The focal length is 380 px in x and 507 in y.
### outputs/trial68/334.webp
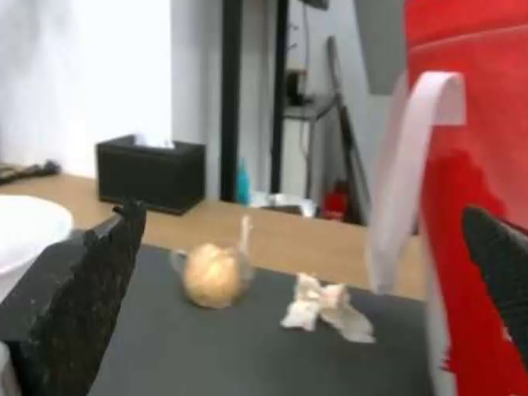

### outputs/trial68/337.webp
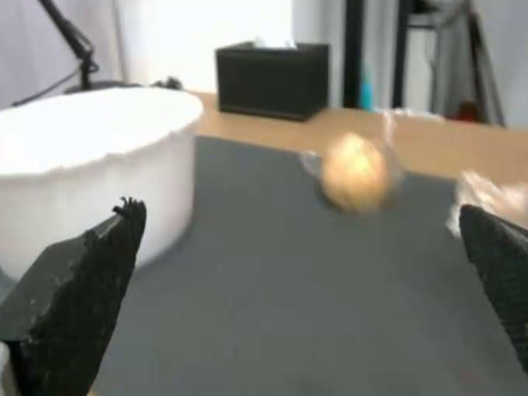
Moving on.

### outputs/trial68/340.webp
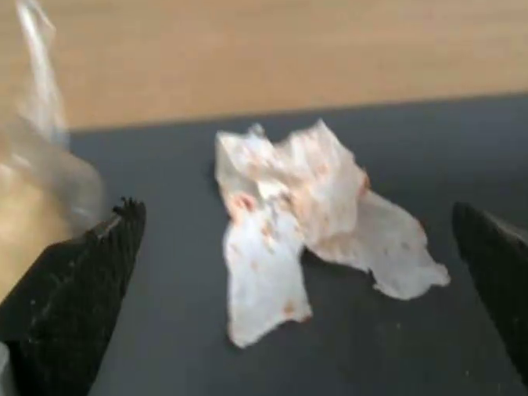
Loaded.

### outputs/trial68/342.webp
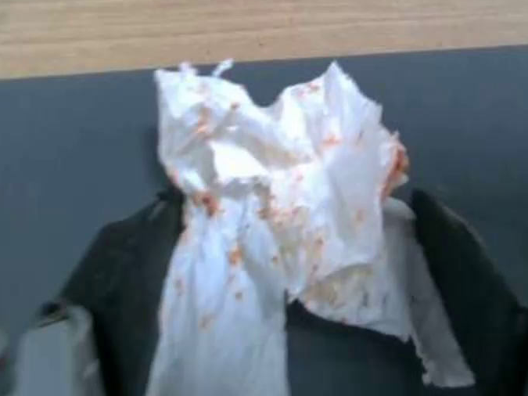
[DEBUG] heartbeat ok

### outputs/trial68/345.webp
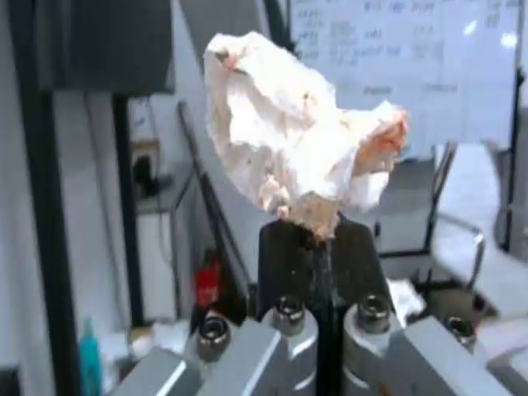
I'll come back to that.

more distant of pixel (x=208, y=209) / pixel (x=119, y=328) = pixel (x=208, y=209)
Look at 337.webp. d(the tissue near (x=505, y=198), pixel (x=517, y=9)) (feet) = 9
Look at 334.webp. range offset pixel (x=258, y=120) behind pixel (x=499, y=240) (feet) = 4
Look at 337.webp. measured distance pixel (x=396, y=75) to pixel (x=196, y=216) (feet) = 4
